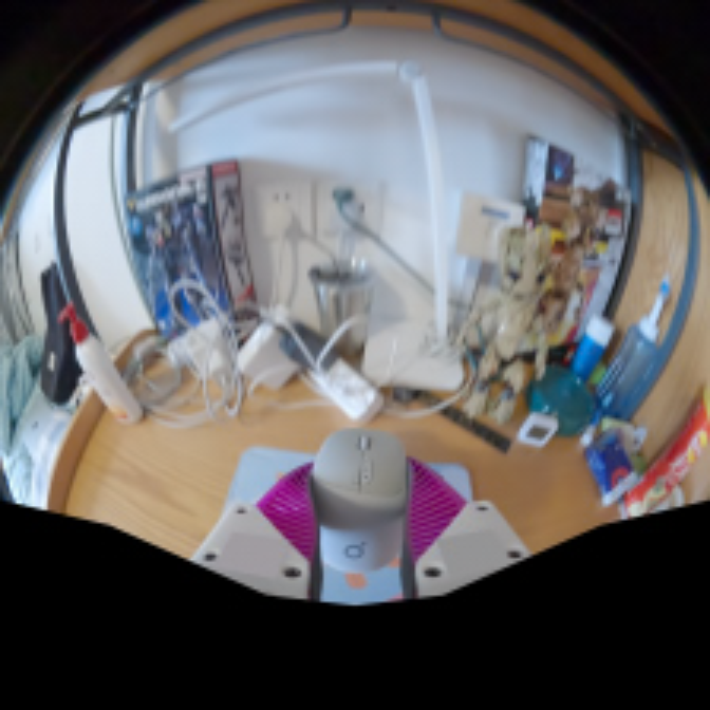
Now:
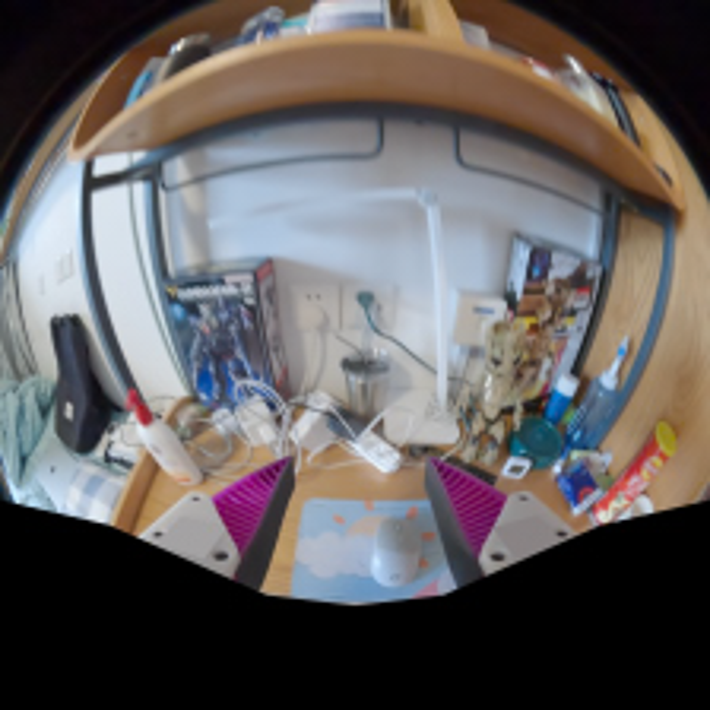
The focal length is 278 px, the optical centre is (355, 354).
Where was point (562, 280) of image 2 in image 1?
[590, 192]
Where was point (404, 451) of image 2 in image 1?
[386, 393]
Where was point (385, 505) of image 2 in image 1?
hidden
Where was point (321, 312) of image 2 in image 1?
[290, 214]
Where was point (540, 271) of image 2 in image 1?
[562, 173]
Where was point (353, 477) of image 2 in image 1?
[314, 422]
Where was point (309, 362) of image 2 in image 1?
[278, 281]
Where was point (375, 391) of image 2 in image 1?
[351, 308]
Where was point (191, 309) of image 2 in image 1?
[148, 219]
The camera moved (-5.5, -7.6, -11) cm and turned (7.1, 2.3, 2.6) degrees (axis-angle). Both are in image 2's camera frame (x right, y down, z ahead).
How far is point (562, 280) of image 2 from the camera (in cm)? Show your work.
In image 1: (590, 192)
Lens distortion: too large to triangulate
Depth ≈ 35.4 cm
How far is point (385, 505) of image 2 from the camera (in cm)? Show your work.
In image 1: hidden, so can't triangulate
Depth ≈ 37.9 cm
